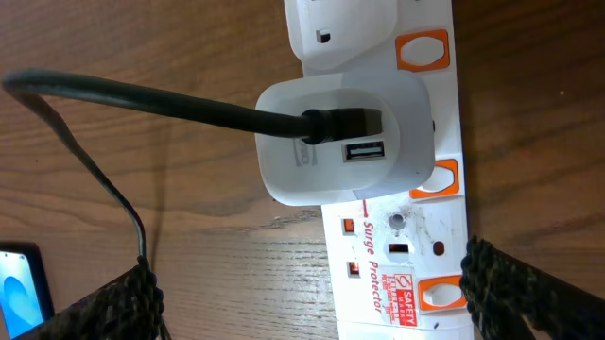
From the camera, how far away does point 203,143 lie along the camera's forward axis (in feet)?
0.658

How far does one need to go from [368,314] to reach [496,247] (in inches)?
2.77

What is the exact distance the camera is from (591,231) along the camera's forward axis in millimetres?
134

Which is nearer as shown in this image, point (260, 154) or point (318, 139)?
point (318, 139)

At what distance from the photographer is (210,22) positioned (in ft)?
0.604

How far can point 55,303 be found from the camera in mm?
296

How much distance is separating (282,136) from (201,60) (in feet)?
0.485

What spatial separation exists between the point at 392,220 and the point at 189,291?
0.551 ft

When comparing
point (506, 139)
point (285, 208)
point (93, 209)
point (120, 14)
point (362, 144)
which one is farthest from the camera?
point (93, 209)

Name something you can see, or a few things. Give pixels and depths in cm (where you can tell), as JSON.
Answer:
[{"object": "white adapter", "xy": [345, 142]}, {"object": "socket", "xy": [402, 264], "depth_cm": 14.0}]

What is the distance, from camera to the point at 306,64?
0.448 ft

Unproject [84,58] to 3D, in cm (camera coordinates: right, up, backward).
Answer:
(-16.0, 8.3, -22.6)

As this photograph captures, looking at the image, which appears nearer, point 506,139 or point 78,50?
point 506,139

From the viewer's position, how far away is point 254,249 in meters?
0.200

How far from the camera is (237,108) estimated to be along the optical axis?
0.063 meters

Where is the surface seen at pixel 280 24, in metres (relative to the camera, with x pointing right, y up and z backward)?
(-0.011, 0.080, -0.169)

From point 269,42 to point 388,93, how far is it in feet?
0.322

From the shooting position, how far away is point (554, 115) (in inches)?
5.15
